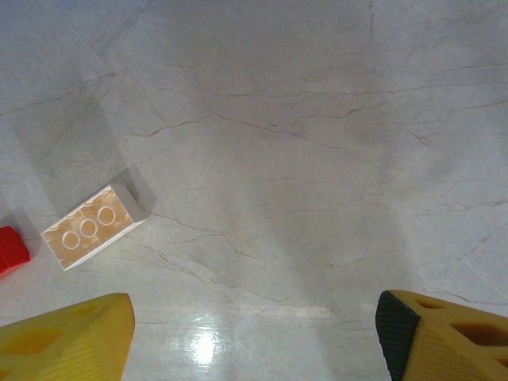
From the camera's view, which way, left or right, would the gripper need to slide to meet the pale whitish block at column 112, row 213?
left

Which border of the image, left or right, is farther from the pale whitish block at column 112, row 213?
right

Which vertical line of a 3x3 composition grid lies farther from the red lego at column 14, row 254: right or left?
right

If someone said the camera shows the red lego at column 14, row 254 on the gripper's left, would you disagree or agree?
agree

